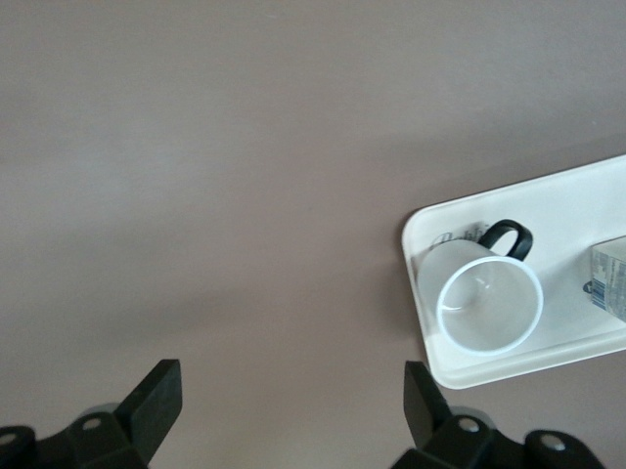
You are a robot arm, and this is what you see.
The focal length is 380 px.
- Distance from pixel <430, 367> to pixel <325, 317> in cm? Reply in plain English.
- It comes to 13.6 centimeters.
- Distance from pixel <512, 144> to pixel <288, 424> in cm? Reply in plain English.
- It comes to 40.8 centimeters.
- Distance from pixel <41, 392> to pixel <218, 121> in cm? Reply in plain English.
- It comes to 38.4 centimeters.
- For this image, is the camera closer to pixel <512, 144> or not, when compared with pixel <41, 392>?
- yes
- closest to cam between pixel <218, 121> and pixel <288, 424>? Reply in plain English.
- Pixel <218, 121> is closer.
